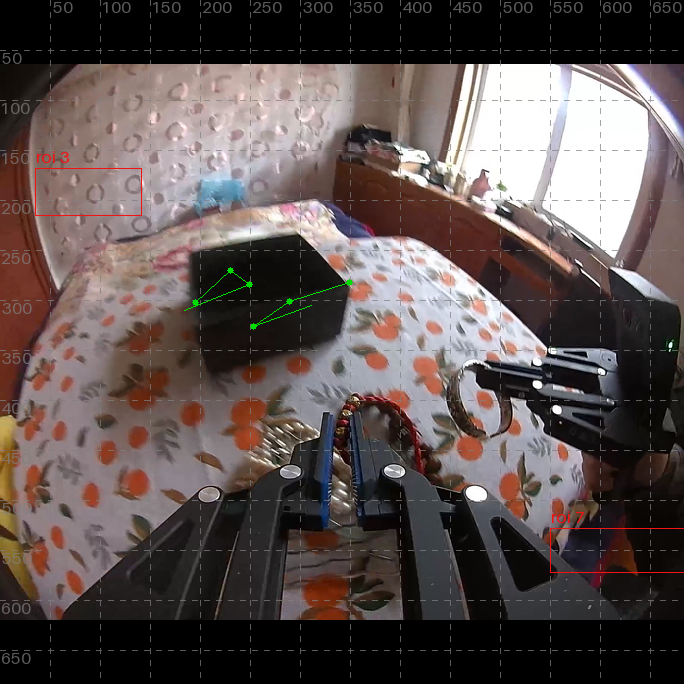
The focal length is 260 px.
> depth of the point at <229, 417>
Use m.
Depth: 0.181 metres.
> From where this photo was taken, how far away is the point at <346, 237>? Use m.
It's roughly 1.111 metres from the lens.
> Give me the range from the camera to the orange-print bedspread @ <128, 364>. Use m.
Looks like 0.191 metres.
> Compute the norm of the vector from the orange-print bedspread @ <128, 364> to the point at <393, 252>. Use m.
Estimated: 0.403 metres.
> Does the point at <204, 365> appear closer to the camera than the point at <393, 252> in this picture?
Yes.
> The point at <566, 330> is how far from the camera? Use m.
Looks like 0.907 metres.
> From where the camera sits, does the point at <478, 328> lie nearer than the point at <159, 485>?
No.
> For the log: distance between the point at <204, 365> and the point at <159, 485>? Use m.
Roughly 0.110 metres.
